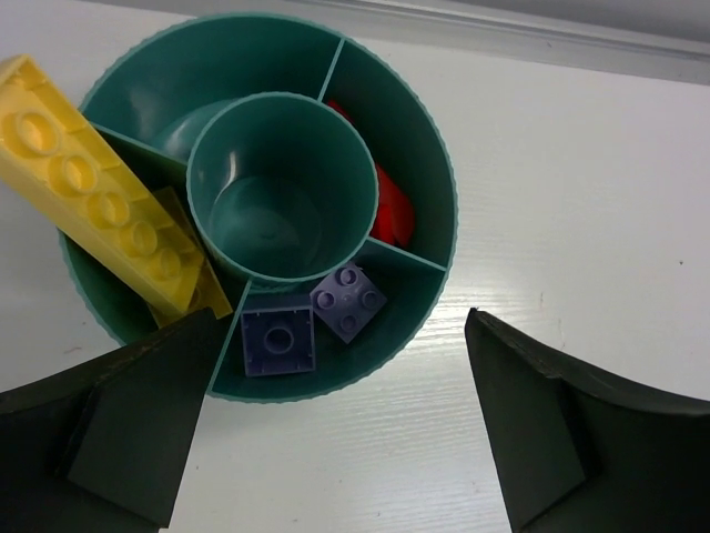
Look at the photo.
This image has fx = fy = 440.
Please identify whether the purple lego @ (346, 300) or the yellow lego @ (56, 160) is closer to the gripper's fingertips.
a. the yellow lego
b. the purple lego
b. the purple lego
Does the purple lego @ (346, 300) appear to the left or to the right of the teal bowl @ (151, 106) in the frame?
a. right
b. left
a. right
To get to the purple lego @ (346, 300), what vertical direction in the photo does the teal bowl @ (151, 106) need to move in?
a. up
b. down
b. down
